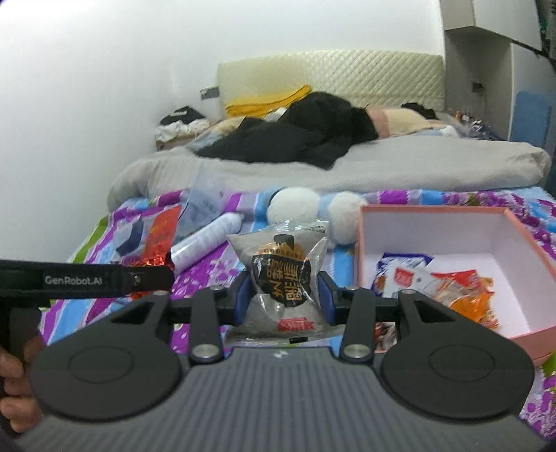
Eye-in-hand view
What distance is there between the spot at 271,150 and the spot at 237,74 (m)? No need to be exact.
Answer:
1.3 meters
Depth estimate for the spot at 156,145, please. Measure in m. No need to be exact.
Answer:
1.8 meters
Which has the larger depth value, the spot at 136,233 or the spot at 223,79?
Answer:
the spot at 223,79
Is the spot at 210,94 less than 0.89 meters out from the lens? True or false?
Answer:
false
